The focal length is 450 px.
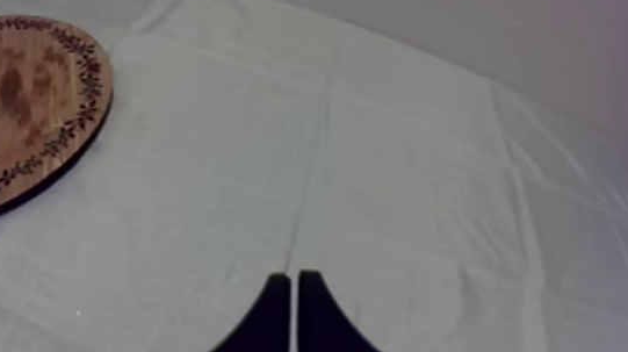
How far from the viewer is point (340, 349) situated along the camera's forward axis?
74 millimetres

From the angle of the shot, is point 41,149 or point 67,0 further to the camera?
point 67,0

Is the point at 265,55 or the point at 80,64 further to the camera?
the point at 265,55

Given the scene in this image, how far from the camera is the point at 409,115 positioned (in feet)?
1.600

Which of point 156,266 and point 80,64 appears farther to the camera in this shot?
point 80,64

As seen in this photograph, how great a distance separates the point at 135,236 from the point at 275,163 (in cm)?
13.6

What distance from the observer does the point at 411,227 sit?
36.6 cm

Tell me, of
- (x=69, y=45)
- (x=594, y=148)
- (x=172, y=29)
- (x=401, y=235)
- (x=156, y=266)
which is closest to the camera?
(x=156, y=266)

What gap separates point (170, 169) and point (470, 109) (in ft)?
1.223

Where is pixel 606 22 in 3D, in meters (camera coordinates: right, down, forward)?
(0.421, -0.223, 0.525)

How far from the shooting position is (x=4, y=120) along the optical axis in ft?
1.088

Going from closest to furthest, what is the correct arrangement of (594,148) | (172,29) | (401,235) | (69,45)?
(401,235)
(69,45)
(172,29)
(594,148)

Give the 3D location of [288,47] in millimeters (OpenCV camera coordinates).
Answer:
(-30, -153, 521)

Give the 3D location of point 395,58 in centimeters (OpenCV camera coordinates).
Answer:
(10.6, -15.4, 57.2)

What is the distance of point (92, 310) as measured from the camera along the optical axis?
249 millimetres

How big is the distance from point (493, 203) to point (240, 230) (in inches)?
9.74

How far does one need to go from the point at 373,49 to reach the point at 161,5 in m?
0.281

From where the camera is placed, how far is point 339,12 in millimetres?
602

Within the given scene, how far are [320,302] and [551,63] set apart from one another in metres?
0.629

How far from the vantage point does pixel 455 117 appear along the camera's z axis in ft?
1.685

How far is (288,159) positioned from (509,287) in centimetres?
21.8

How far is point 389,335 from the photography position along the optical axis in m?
0.289

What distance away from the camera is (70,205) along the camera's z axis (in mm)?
300
